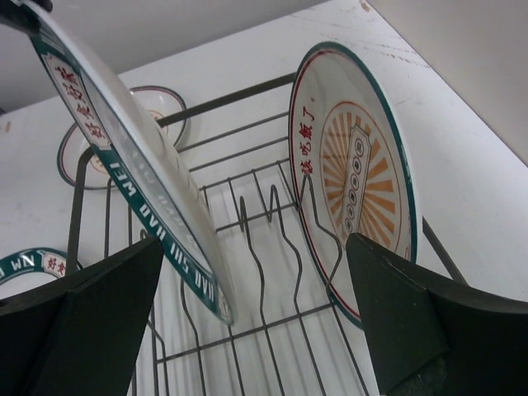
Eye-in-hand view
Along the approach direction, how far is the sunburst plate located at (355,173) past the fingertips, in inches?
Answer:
Roughly 3.2 inches ahead of the tips.
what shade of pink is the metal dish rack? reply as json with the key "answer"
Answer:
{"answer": "the rack isn't pink, it's a dark grey or black metal"}
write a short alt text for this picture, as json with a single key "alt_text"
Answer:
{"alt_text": "decorated plates in a wire dish rack on a white surface, with dark gripper fingers in the foreground"}
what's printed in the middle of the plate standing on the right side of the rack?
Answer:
an orange sunburst design
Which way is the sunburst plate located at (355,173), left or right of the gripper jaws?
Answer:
The answer is right.
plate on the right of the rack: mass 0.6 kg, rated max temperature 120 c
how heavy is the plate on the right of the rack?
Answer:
it has a mass of 0.6 kg.
